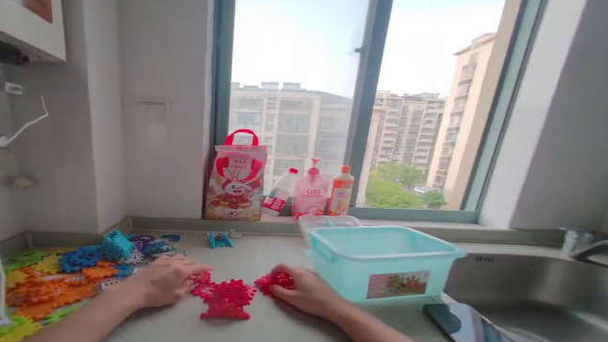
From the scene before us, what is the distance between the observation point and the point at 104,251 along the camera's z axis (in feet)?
1.755

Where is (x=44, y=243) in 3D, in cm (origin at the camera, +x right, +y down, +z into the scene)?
(-61.8, 22.6, 57.5)

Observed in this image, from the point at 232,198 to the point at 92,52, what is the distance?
544 mm

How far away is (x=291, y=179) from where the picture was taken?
95.8 centimetres

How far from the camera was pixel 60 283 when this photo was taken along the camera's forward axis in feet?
1.347

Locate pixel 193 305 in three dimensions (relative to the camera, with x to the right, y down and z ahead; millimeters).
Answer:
(-177, 289, 428)

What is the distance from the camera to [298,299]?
44.8 cm

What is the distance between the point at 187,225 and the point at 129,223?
0.564 ft

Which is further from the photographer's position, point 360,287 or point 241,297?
point 360,287

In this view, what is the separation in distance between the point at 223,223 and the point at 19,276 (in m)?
0.488

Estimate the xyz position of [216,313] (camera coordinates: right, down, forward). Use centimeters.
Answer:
(-12.9, 28.4, 40.3)

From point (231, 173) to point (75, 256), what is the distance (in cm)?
44.5

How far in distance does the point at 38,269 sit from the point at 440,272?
2.435 ft

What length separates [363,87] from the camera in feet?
3.130

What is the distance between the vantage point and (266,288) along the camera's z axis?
50.6 centimetres

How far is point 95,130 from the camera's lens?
1.878 feet

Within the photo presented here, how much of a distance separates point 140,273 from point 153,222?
1.336 feet

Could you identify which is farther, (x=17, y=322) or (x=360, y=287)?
(x=360, y=287)

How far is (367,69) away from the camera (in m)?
0.945

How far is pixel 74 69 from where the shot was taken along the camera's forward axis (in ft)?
1.747
